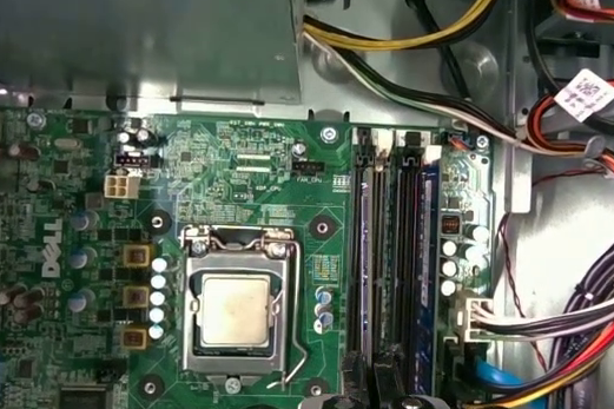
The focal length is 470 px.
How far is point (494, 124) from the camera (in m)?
0.214
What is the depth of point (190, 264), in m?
0.209
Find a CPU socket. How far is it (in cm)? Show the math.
Pixel: (241, 268)
Edge pixels: (239, 226), (239, 376)
Apparent size = 376 − 226 = 150 px
Physical size ≈ 6.7 cm
Distance = focal length × physical size ÷ apparent size = 470 × 6.7 ÷ 150 = 21.0 cm
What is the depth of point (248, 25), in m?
0.123
